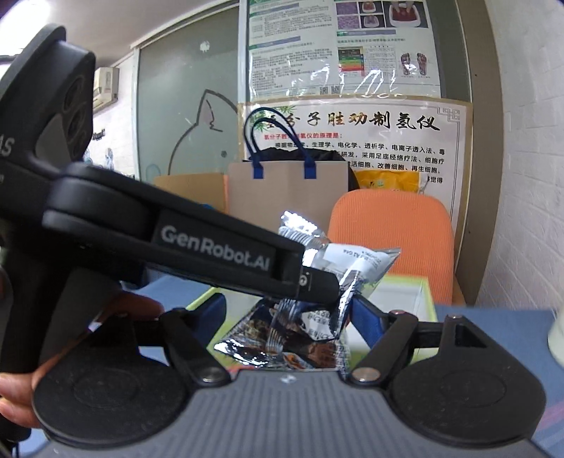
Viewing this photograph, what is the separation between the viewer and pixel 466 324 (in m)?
0.076

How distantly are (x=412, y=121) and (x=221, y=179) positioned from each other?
73.2cm

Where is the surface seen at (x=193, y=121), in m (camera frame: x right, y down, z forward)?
(-0.524, -0.610, 1.238)

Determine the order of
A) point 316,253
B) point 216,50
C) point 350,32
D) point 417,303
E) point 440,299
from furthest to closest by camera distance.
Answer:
point 216,50
point 350,32
point 440,299
point 417,303
point 316,253

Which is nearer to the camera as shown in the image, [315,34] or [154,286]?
[154,286]

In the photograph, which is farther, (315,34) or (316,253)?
(315,34)

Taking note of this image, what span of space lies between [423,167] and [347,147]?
309mm

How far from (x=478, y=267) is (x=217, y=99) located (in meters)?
1.436

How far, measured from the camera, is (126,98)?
1382 millimetres

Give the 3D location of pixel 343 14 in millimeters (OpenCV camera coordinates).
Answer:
(211, -904, 777)

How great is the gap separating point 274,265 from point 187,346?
0.035 meters

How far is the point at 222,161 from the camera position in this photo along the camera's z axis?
1247mm

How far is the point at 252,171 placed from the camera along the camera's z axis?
875 mm

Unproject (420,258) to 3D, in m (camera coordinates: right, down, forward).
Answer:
(0.342, 0.062, 0.637)

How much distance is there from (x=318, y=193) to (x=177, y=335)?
0.785 meters

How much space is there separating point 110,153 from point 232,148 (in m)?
1.203

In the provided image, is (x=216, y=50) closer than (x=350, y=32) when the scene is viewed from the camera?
No

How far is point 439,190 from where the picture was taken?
89.3cm

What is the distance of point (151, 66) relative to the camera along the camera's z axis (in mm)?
1229

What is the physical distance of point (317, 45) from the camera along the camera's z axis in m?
0.867

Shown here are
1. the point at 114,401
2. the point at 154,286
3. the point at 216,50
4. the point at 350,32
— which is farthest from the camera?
the point at 216,50

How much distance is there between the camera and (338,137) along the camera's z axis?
38.52 inches

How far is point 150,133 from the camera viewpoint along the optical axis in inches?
54.04
